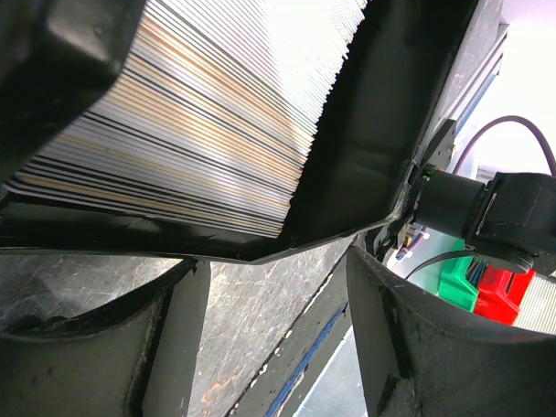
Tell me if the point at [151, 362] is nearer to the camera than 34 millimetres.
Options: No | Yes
No
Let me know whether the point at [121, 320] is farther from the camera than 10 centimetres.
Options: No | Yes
No
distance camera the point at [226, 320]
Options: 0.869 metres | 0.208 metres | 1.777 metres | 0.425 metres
0.208 metres
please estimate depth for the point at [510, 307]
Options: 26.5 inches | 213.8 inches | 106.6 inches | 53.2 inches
26.5 inches
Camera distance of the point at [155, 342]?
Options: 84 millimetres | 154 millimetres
84 millimetres
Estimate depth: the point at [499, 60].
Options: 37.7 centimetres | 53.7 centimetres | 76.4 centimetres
53.7 centimetres
